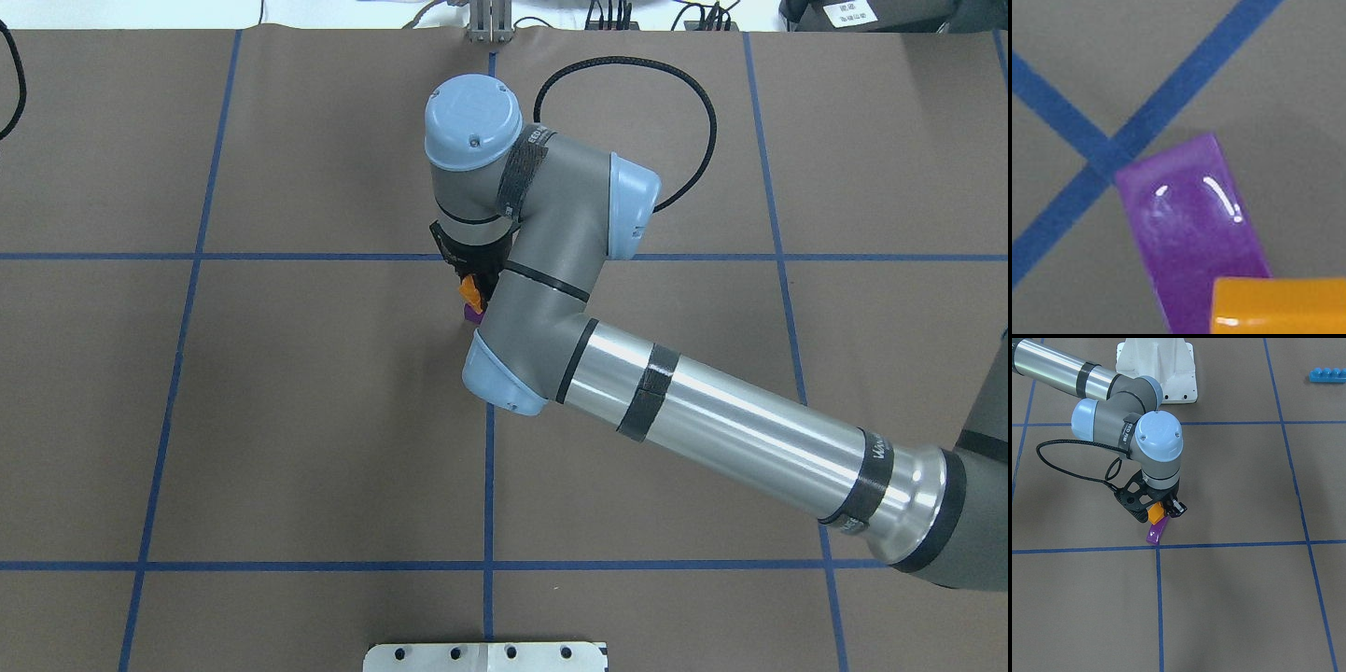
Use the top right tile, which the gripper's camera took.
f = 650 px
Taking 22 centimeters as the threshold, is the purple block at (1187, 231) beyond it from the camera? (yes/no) No.
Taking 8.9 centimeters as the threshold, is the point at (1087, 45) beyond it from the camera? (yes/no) Yes.
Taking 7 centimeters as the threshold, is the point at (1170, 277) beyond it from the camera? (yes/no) Yes.
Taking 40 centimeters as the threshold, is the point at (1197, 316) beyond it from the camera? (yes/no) No.
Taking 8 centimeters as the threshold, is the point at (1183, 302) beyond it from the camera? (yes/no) Yes.
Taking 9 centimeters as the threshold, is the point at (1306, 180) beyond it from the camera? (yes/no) Yes.
